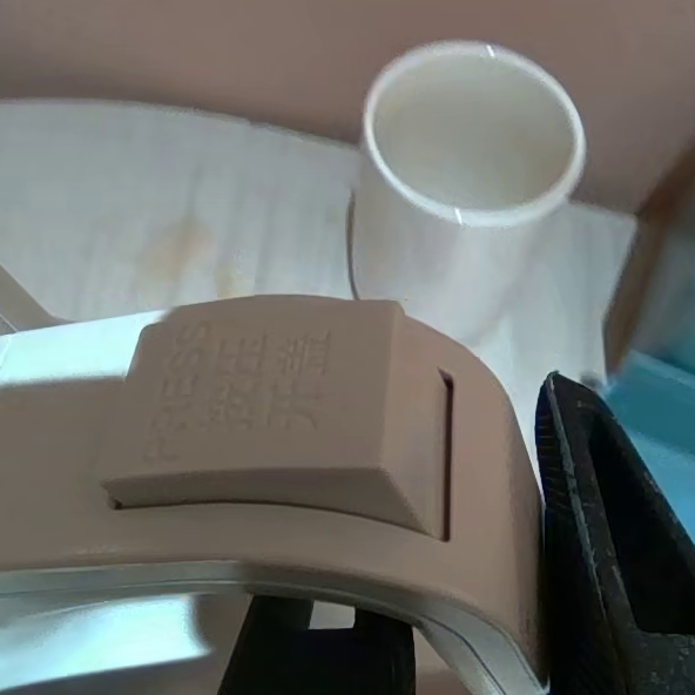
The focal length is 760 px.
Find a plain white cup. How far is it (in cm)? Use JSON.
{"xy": [476, 148], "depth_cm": 28.1}
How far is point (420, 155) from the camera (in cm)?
28.4
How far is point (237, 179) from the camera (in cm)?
34.9
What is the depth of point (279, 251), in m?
0.34
